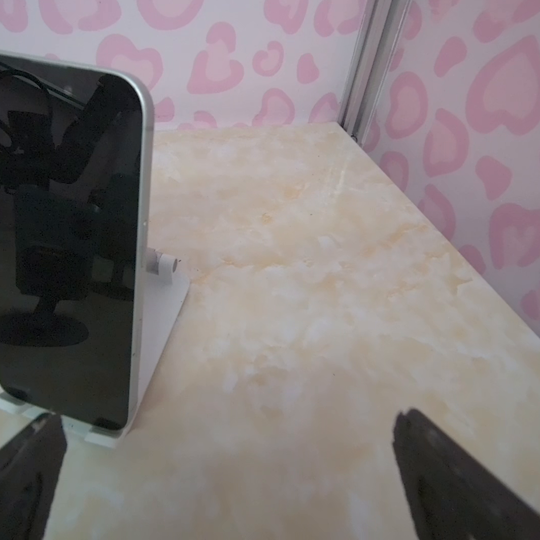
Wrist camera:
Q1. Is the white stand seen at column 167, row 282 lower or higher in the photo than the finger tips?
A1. In the photo, the white stand seen at column 167, row 282 appears higher than the finger tips.

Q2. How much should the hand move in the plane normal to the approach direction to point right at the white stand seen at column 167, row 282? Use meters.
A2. You'd move 0.039 m to the left and 0.045 m down.

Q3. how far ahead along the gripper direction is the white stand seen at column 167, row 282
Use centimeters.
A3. Roughly 13.5 cm ahead of the tips.

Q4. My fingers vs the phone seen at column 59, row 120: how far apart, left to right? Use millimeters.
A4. That's 55 mm to the left.

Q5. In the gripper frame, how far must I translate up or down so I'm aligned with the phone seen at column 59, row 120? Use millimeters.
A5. The up/down offset of the phone seen at column 59, row 120 from the tool axis, in the gripper's frame, is 68 mm up.

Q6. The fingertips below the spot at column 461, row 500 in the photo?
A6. No.

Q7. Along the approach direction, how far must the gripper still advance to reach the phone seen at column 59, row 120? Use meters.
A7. I'd say 0.059 m.

